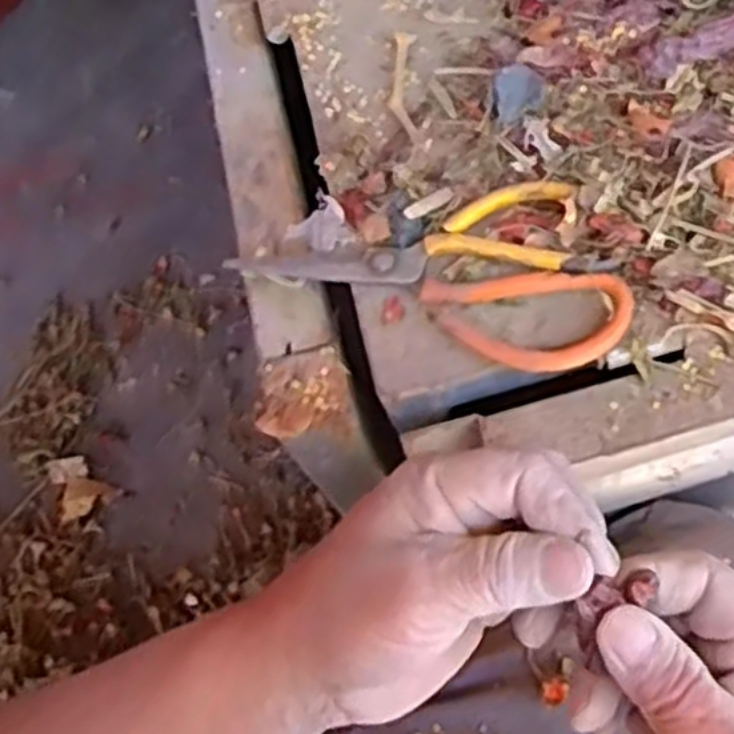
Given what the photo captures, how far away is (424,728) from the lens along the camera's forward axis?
0.49 m

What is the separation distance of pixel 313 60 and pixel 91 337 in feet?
2.31

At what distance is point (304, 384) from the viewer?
457 mm

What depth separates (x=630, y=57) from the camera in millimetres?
469

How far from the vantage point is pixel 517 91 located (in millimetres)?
462

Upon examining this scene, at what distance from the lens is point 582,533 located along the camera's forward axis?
0.30m

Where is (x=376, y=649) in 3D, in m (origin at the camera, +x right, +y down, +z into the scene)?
(0.006, 0.092, 0.314)

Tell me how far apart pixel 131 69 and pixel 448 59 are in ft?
3.07

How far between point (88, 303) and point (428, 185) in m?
0.80

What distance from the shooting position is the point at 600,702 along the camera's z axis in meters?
0.31

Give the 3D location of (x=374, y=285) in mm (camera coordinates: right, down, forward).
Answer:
(6, -41, 449)

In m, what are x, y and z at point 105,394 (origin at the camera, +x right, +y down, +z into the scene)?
(-0.294, 0.026, 1.126)

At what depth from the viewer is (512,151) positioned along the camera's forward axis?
46.4 centimetres

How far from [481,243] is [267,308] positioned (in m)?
0.12

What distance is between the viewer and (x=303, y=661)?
0.32 m

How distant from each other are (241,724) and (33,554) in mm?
785

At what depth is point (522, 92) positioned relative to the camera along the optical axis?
0.46 metres

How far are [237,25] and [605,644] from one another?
424mm
